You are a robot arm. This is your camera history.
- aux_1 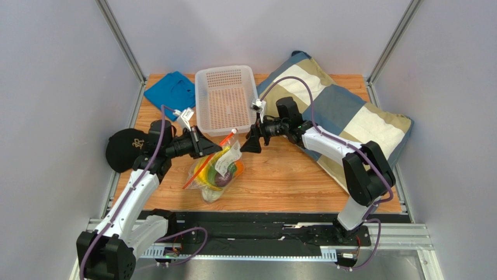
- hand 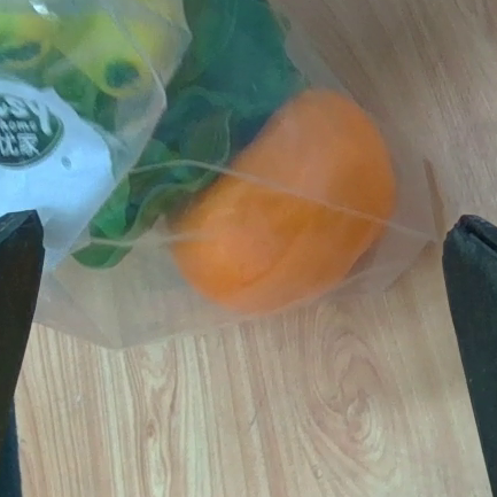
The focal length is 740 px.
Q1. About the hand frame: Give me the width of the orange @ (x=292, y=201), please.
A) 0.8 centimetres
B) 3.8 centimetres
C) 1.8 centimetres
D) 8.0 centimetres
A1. D)

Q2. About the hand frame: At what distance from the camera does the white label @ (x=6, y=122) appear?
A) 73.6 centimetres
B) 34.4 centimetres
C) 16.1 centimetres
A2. C)

